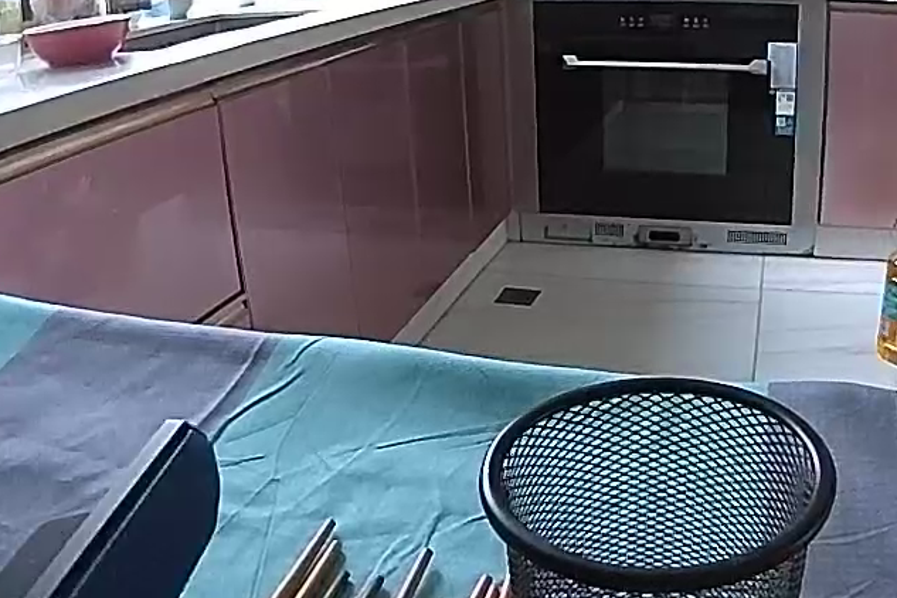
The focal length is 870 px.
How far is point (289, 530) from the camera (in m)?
0.305
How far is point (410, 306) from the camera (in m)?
1.901
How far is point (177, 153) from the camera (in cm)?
107.2
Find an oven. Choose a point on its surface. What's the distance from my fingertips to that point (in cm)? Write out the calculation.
Where the fingertips would meet: at (572, 425), depth: about 12.9 cm
Oven: at (668, 114), depth: about 239.7 cm
Forward = object depth - fingertip depth = 239.7 - 12.9 = 226.8 cm
Right of the fingertips: about 28.4 cm
Down from the fingertips: about -23.5 cm
Distance = sqrt(forward^2 + right^2 + down^2) = sqrt(226.8^2 + 28.4^2 + (-23.5)^2) = 229.8 cm
